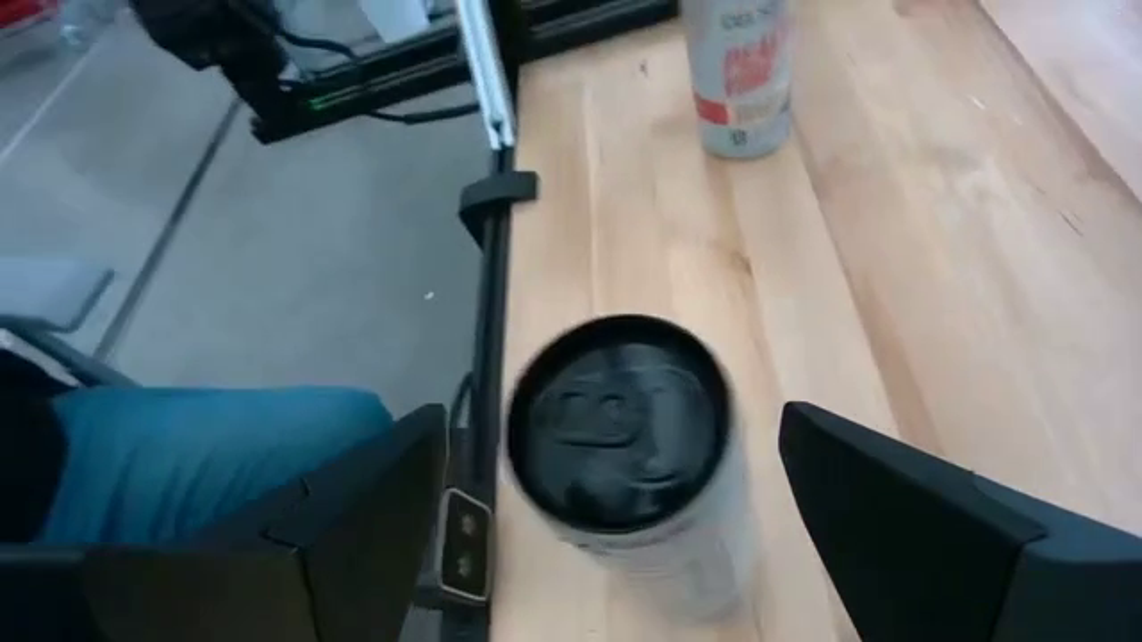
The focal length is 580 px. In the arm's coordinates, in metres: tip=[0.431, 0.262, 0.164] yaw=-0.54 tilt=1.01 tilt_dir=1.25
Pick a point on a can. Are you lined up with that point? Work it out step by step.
Can: at (620, 437)
Going straight down, the gripper lands at: (643, 457)
Offset right in the picture: about -0.004 m
Offset up in the picture: about 0.005 m
Picture right, in the arm's axes = (cos(yaw), sin(yaw)) = (cos(-0.54), sin(-0.54)) = (0.858, -0.514)
Picture up, in the arm's axes = (-sin(yaw), cos(yaw)) = (0.514, 0.858)
Move = offset right * picture right + offset up * picture up = -0.004 * (0.858, -0.514) + 0.005 * (0.514, 0.858) = (-0.001, 0.006) m
Goal = tip + move = (0.431, 0.262) + (-0.001, 0.006) = (0.430, 0.268) m
Length of the move = sqrt((-0.001)^2 + 0.006^2) = 0.006 m
Lined up (within 0.02 m)? 0.006 < 0.02, so yes
